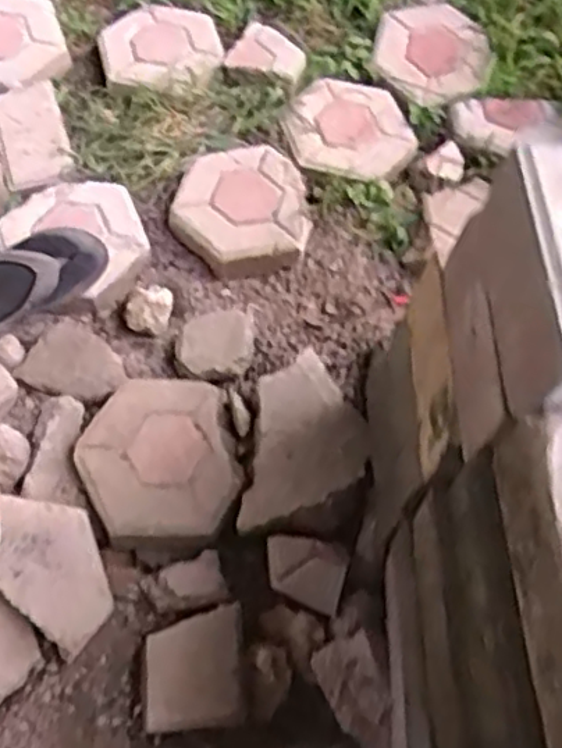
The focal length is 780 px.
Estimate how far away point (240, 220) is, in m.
1.107
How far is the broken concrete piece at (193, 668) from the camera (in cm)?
84.4
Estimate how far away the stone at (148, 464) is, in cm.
95.4
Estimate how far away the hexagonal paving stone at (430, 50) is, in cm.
131.7
